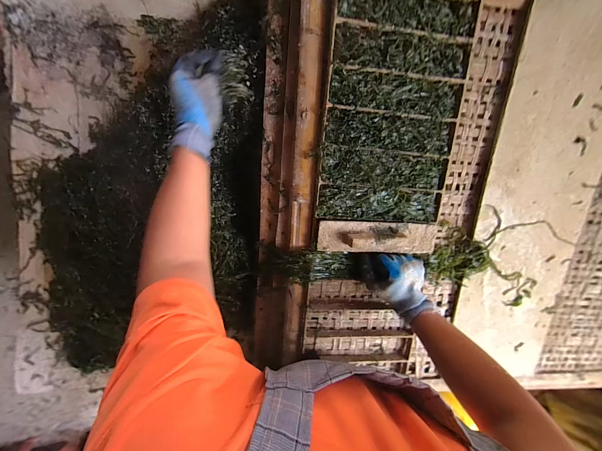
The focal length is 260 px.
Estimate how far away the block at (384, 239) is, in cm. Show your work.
Edges: (317, 235), (435, 239)
Real size ≈ 20.5 cm
Size in pixels = √((435 - 317)² + (239 - 235)²) = 118 px
Distance from the camera = focal length × real size / size in pixels = 260 × 20.5 / 118 = 45.2 cm
